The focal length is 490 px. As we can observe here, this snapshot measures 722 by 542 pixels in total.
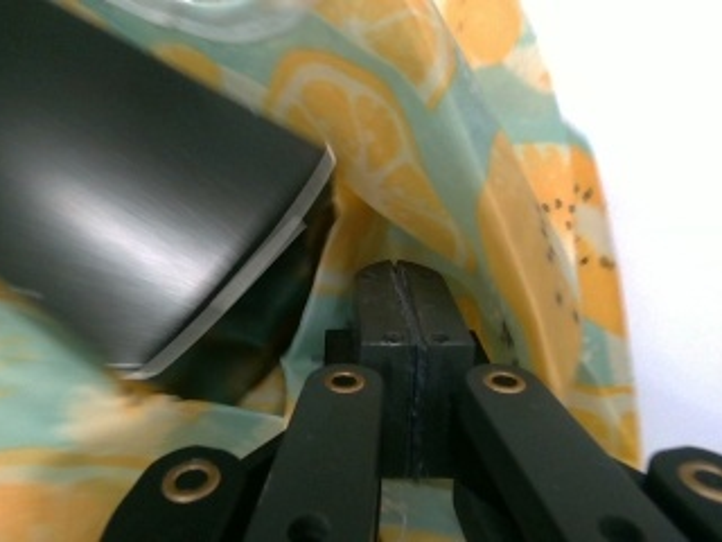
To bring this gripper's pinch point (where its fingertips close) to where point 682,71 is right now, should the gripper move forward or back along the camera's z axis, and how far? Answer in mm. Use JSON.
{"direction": "forward", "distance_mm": 59}

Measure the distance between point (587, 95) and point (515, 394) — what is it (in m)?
0.134

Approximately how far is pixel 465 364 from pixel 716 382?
8.8 centimetres

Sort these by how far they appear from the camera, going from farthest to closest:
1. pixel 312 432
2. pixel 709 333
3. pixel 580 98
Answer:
pixel 580 98, pixel 709 333, pixel 312 432

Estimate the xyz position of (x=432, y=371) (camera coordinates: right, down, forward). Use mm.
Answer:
(11, 16, 79)

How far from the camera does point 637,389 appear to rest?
12.4 centimetres

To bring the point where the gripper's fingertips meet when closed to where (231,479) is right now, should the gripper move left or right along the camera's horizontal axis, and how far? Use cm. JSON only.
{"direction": "left", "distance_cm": 2.1}

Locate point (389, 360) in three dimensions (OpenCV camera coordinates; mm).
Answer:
(4, 14, 79)

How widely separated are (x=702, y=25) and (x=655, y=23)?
0.018m

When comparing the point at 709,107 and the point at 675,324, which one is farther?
the point at 709,107

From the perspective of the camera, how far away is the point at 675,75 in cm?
17.1

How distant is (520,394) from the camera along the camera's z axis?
69 millimetres

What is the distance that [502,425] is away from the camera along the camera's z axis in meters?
0.062

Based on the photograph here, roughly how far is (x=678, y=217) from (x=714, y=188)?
1.8 cm

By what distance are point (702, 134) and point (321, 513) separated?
0.174 meters

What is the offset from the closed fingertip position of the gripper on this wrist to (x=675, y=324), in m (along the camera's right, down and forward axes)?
(0.078, 0.008, 0.020)

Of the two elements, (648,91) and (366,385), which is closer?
(366,385)

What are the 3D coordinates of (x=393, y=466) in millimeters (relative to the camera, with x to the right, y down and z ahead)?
(5, 32, 81)

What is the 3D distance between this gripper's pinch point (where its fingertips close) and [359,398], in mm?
47

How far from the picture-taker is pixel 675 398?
0.124m

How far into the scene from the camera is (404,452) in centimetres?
8.1

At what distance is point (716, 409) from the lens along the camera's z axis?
12.3 cm

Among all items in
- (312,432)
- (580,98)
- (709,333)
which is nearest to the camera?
(312,432)

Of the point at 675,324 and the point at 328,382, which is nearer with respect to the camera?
the point at 328,382

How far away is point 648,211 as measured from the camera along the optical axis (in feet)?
0.480

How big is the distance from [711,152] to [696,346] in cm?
6.8

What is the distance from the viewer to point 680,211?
0.147 meters
